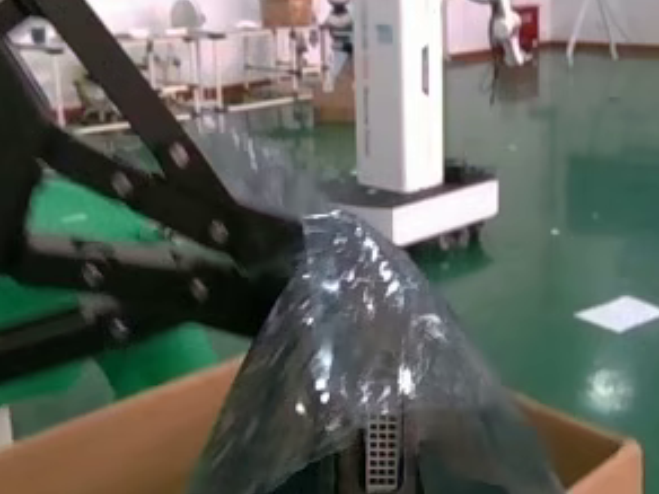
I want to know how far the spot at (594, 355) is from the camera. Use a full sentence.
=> Seen from the camera, the spot at (594, 355) lies at a depth of 2.60 metres.
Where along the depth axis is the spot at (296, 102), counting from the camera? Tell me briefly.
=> The depth at the spot at (296, 102) is 6.30 metres.
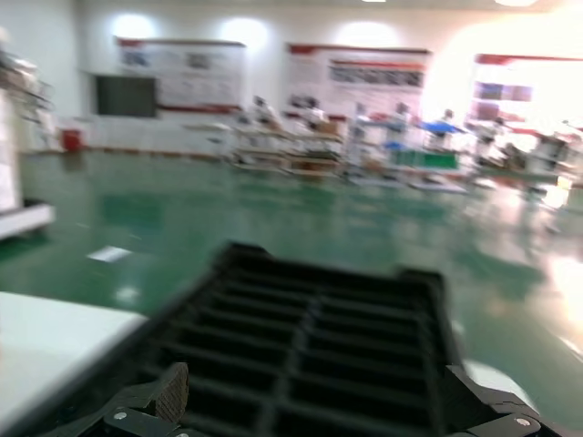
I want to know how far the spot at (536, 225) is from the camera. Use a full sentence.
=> Seen from the camera, the spot at (536, 225) lies at a depth of 4.37 metres.
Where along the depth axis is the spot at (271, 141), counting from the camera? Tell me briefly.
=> The depth at the spot at (271, 141) is 6.52 metres.
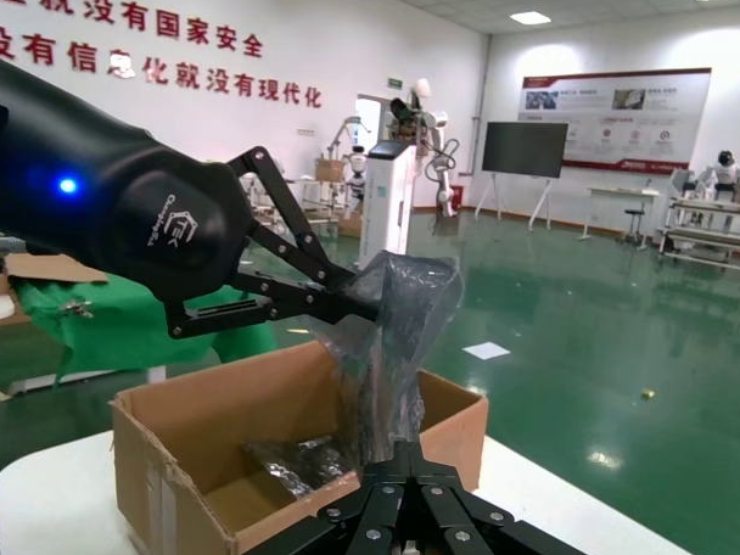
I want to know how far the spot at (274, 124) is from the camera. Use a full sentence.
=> Seen from the camera, the spot at (274, 124) lies at a depth of 6.31 metres.
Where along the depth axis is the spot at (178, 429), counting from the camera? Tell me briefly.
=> The depth at the spot at (178, 429) is 0.54 metres.
